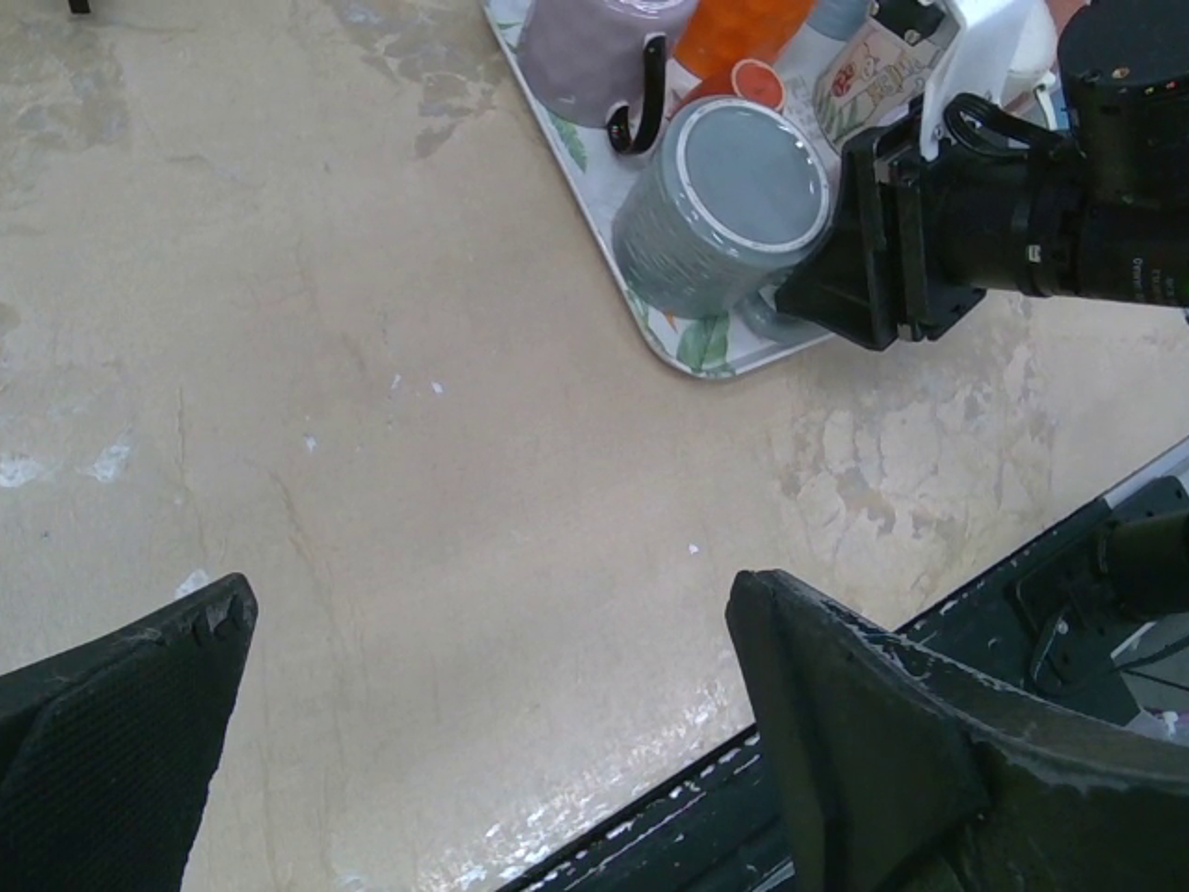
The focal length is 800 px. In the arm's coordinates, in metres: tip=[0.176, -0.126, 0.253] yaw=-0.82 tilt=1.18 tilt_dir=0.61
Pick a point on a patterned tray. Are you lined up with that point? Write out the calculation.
Patterned tray: at (710, 348)
Where the gripper would land if it went straight down: (357, 668)
Offset right in the picture ≈ 0.192 m
Offset up in the picture ≈ 0.188 m
Picture right, in the arm's axes = (cos(yaw), sin(yaw)) = (cos(-0.82), sin(-0.82)) = (0.682, -0.731)
Picture up, in the arm's axes = (-sin(yaw), cos(yaw)) = (0.731, 0.682)
Move = offset right × picture right + offset up × picture up = 0.192 × (0.682, -0.731) + 0.188 × (0.731, 0.682) = (0.268, -0.012) m
New position = tip + move = (0.176, -0.126) + (0.268, -0.012) = (0.444, -0.138) m
Distance to move = √(0.268² + (-0.012)²) = 0.268 m
Lined up (within 0.02 m)? 0.268 ≥ 0.02, so no
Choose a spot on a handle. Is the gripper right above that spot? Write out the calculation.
Handle: at (656, 51)
Where the gripper would land if it went straight down: (357, 668)
Offset right in the picture ≈ 0.124 m
Offset up in the picture ≈ 0.319 m
Picture right, in the arm's axes = (cos(yaw), sin(yaw)) = (cos(-0.82), sin(-0.82)) = (0.682, -0.731)
Picture up, in the arm's axes = (-sin(yaw), cos(yaw)) = (0.731, 0.682)
Move = offset right × picture right + offset up × picture up = 0.124 × (0.682, -0.731) + 0.319 × (0.731, 0.682) = (0.318, 0.127) m
New position = tip + move = (0.176, -0.126) + (0.318, 0.127) = (0.494, 0.001) m
Distance to move = √(0.318² + 0.127²) = 0.342 m
Lined up (within 0.02 m)? 0.342 ≥ 0.02, so no
